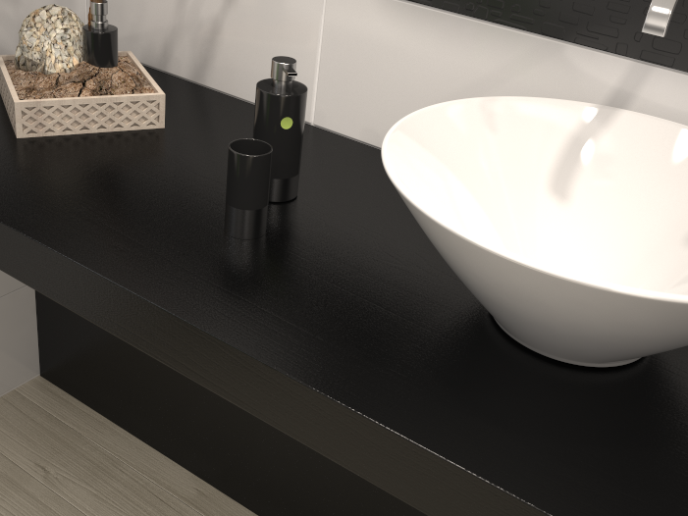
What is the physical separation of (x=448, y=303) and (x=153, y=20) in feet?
3.36

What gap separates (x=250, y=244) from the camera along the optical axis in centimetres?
125

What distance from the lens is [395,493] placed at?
97 centimetres

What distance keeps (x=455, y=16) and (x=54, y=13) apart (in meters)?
0.72

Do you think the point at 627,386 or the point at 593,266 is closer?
the point at 627,386

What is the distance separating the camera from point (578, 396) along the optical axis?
3.38 feet

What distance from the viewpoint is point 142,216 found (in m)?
1.29

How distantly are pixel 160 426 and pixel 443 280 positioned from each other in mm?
1039

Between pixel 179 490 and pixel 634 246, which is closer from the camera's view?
pixel 634 246

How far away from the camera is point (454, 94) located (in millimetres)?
1493

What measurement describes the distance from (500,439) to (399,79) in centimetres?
79

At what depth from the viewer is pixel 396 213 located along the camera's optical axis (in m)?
1.39

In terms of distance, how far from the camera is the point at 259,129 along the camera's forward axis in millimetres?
1326

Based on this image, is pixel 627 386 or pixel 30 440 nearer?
pixel 627 386

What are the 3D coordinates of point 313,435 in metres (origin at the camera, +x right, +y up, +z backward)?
(-0.04, -0.20, -1.02)

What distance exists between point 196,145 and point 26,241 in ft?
1.37

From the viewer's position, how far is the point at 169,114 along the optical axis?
1656 mm

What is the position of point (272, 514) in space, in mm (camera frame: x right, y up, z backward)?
(-155, -553, -1904)

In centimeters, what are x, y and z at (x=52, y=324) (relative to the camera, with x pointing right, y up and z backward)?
(-72, -16, -213)

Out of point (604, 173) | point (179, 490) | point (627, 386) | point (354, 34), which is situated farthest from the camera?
point (179, 490)

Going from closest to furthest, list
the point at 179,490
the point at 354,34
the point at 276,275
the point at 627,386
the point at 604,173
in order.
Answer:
the point at 627,386 < the point at 276,275 < the point at 604,173 < the point at 354,34 < the point at 179,490

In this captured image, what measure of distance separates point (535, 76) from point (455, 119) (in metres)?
0.24

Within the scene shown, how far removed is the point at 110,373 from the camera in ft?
6.78
